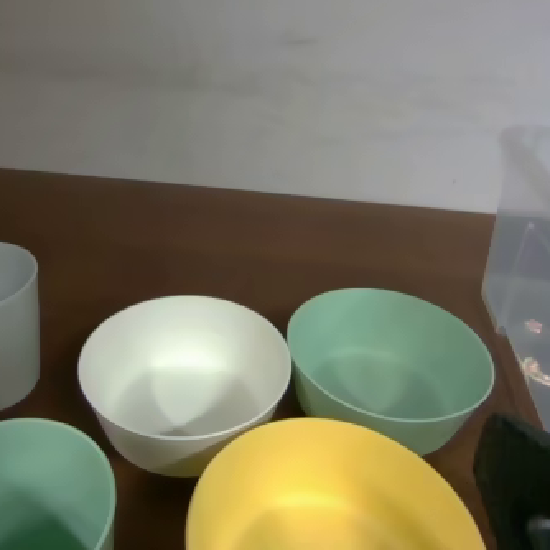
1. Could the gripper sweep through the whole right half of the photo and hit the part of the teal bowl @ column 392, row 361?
Yes.
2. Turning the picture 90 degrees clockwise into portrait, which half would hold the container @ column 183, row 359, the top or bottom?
Top.
